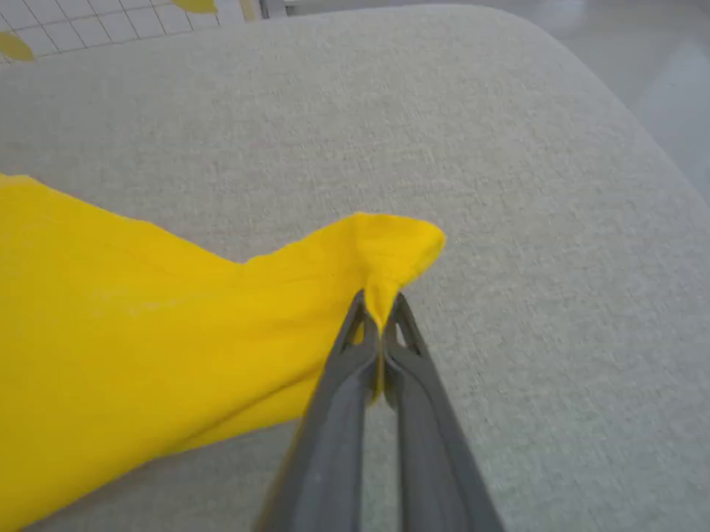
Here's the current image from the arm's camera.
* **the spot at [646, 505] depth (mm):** 116
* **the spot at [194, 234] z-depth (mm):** 159
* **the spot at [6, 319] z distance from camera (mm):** 138
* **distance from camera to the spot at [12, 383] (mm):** 127
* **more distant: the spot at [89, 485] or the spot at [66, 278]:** spot at [66, 278]
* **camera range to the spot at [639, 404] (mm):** 131
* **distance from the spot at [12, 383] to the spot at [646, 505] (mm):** 223
